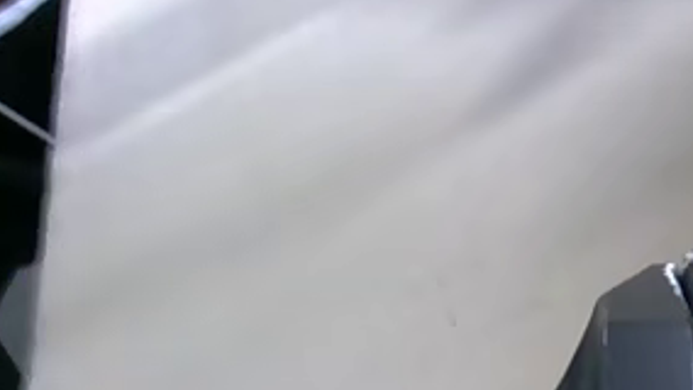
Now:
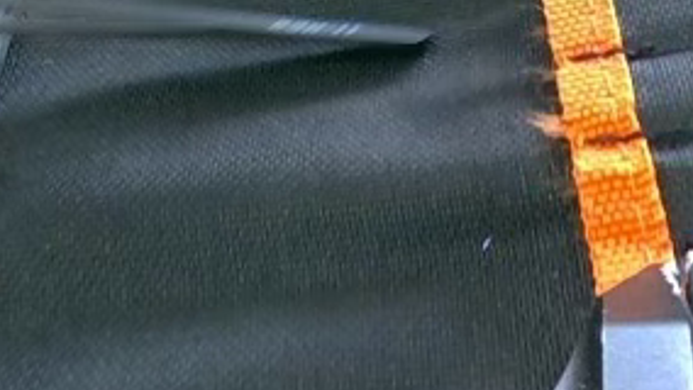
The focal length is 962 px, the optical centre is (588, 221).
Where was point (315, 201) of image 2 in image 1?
out of view
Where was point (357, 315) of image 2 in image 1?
out of view
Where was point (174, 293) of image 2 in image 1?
out of view
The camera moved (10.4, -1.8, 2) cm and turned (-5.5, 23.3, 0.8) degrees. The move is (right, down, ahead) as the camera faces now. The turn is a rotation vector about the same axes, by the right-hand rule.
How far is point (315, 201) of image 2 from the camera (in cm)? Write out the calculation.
Same point in image 1: out of view, so can't triangulate
Depth by eye ~ 13.0 cm
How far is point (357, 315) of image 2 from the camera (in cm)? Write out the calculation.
Same point in image 1: out of view, so can't triangulate
Depth by eye ~ 12.2 cm
